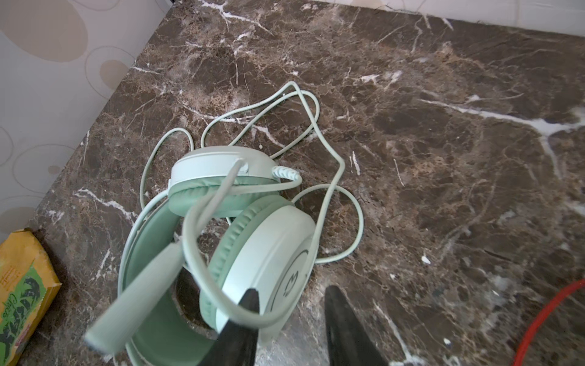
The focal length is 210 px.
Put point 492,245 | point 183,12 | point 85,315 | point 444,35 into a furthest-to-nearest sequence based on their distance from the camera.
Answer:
1. point 183,12
2. point 85,315
3. point 444,35
4. point 492,245

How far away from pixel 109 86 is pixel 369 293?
607 mm

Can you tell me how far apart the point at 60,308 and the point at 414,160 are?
0.501 m

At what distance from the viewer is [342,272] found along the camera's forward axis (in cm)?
19.7

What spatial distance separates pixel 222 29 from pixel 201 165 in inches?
12.05

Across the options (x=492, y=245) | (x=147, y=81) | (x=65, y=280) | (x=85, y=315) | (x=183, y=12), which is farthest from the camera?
(x=183, y=12)

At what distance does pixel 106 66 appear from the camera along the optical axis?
0.428 meters

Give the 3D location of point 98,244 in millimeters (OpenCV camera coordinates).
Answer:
(-289, 89, 305)

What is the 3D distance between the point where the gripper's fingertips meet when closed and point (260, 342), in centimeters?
7.4

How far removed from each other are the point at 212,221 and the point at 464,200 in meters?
0.264

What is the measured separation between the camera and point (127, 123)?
1.187 ft

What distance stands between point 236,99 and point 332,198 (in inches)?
7.62

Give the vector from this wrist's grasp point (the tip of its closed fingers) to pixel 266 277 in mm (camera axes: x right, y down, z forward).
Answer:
(-15, 5, 31)

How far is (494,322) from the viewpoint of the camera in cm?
15.6

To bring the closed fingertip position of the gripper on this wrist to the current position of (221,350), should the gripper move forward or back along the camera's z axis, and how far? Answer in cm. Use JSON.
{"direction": "back", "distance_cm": 3.5}

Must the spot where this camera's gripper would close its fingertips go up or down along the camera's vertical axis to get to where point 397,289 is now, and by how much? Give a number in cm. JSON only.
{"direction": "down", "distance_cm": 3.9}

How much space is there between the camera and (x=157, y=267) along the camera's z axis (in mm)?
68

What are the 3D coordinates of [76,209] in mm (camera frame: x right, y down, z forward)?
(-360, 45, 342)

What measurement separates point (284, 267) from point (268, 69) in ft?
0.851

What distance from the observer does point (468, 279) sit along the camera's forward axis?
0.167m

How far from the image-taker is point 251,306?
82mm

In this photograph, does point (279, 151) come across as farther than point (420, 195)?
Yes

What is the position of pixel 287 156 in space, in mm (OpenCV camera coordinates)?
(-6, -28, 248)

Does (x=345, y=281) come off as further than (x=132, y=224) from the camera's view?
No

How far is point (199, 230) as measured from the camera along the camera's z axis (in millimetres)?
80

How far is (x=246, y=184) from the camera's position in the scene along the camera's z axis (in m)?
0.157
